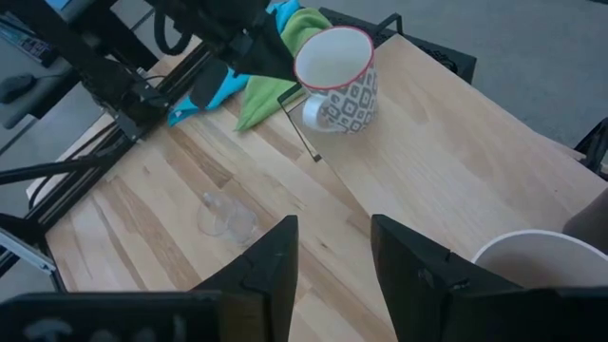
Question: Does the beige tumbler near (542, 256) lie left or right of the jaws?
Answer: right

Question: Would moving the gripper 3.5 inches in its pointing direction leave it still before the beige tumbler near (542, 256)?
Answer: nope

